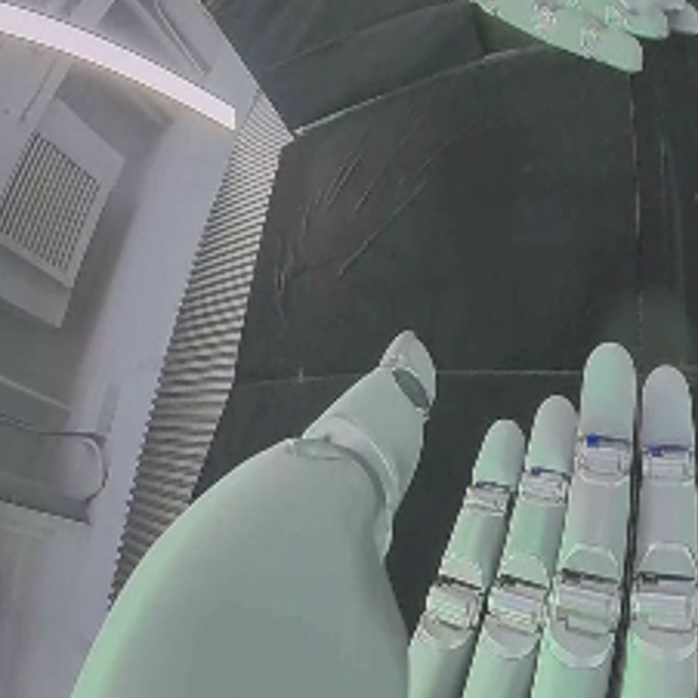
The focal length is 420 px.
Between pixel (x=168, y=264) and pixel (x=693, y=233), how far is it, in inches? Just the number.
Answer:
76.7
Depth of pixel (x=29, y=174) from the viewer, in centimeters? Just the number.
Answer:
182.1
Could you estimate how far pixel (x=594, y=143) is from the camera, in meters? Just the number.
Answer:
0.880
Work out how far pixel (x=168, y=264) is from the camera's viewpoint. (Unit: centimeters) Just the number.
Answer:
191.5
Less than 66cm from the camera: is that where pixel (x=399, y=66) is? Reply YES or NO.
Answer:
NO.
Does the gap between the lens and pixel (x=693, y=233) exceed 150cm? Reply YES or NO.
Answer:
NO.
